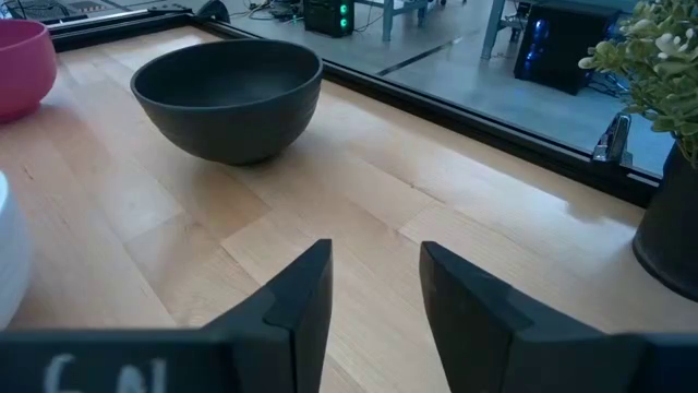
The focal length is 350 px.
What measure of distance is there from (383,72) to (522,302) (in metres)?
2.769

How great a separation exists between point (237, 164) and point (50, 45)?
281 millimetres

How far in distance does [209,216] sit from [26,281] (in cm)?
10.6

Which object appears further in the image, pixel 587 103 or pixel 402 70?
pixel 402 70

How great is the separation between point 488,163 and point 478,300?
10.41 inches

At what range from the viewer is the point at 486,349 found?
0.071 metres

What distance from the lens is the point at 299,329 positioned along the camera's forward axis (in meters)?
0.064

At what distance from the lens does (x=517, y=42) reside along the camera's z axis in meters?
3.090

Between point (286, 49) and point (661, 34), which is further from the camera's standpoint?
point (286, 49)

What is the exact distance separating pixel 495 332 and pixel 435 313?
1.21 inches

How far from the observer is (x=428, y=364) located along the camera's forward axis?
176 millimetres

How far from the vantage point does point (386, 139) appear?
342 millimetres

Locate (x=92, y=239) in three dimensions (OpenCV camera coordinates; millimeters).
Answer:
(-175, 29, 240)

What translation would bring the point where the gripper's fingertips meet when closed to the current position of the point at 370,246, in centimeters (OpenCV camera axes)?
(0.4, 1.4, 12.7)

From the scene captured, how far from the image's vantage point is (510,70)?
2.708 meters

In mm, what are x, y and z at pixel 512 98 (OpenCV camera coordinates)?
(1074, -648, 2330)

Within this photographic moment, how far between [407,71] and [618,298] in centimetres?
267.8

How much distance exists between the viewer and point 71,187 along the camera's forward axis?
0.285 m

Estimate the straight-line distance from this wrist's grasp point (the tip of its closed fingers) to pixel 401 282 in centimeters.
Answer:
11.2

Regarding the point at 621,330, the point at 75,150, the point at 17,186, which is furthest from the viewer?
the point at 75,150

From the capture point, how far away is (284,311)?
0.064 metres

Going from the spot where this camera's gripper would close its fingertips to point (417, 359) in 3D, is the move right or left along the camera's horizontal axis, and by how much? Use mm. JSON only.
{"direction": "right", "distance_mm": 24}

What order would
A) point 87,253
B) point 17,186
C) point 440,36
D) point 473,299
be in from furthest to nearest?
point 440,36
point 17,186
point 87,253
point 473,299

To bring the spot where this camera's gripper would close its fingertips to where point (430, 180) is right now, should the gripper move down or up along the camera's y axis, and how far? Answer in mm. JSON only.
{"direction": "up", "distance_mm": 32}

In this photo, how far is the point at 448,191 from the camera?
0.923ft

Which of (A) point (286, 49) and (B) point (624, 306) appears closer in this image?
(B) point (624, 306)

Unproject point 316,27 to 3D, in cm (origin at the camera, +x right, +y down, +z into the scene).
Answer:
(-30.7, -163.3, 341.9)
